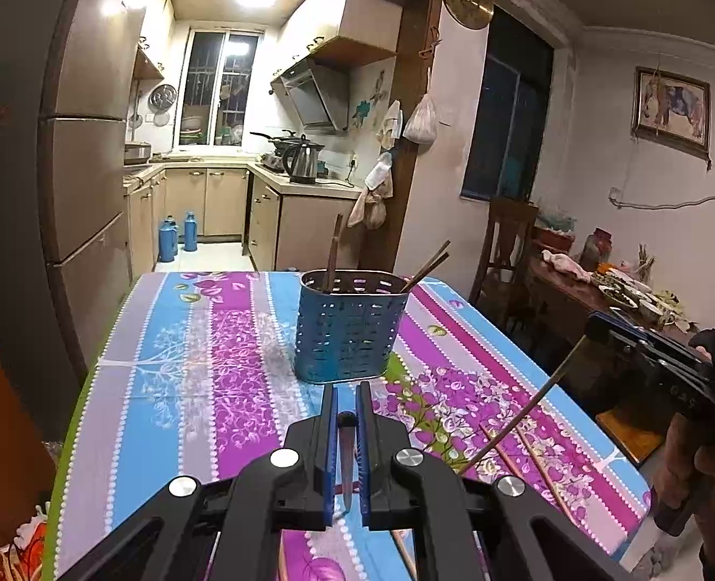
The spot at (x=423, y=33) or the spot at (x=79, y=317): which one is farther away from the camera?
The spot at (x=423, y=33).

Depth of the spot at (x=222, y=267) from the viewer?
2.58 m or so.

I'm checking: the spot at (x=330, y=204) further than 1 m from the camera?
Yes

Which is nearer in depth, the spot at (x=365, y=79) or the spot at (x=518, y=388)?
The spot at (x=518, y=388), it seems.

